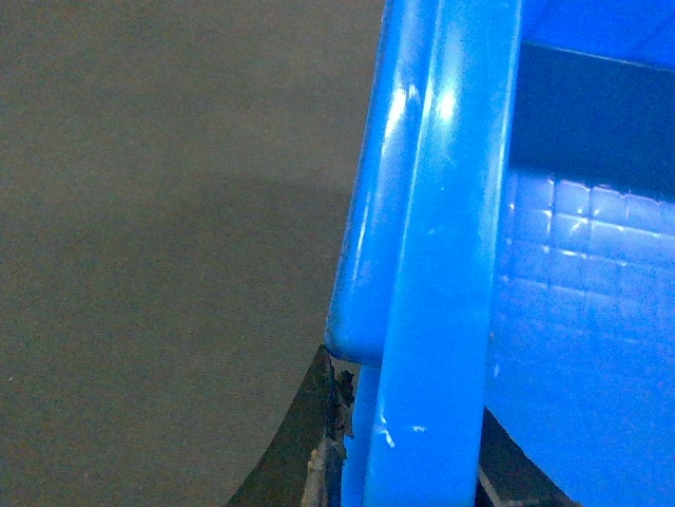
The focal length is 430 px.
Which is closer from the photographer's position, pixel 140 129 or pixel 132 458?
pixel 132 458

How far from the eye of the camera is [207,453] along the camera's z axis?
0.905ft

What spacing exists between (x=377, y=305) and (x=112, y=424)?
28.4 centimetres

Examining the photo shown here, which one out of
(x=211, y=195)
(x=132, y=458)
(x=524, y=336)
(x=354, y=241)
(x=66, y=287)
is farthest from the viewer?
(x=211, y=195)

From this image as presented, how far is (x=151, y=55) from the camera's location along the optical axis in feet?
1.536

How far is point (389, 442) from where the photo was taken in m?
0.061

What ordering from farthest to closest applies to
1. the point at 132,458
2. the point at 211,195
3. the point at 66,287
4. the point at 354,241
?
the point at 211,195 → the point at 66,287 → the point at 132,458 → the point at 354,241

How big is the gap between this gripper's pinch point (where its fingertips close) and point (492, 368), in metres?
0.138

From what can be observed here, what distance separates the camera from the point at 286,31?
50.8cm

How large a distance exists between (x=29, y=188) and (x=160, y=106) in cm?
14.5

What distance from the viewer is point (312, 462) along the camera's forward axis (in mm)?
66

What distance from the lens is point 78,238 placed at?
0.350m

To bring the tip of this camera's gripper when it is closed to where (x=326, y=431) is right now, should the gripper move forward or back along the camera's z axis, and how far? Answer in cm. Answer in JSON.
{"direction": "back", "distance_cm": 2.9}

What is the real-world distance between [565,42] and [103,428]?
366 mm

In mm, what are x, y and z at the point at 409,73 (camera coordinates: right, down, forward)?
(11, -33, 73)

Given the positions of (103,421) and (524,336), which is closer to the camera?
(524,336)

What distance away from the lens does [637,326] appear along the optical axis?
0.228 meters

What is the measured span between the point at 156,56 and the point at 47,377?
355mm

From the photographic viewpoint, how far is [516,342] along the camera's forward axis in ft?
0.734

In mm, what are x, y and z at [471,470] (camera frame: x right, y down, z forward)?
(18, 30, 61)

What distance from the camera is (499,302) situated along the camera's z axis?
0.753 ft

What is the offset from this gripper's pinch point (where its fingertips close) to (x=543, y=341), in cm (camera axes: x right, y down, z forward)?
(9.5, 1.9, 12.4)

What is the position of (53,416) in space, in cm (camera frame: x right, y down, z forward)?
(-19.3, 10.1, 27.8)

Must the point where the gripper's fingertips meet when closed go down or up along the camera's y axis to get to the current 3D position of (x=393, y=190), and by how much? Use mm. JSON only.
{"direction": "up", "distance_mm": 34}

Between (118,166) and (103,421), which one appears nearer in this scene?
(103,421)

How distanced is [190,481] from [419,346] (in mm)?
263

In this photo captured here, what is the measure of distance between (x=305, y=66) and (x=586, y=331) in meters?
0.404
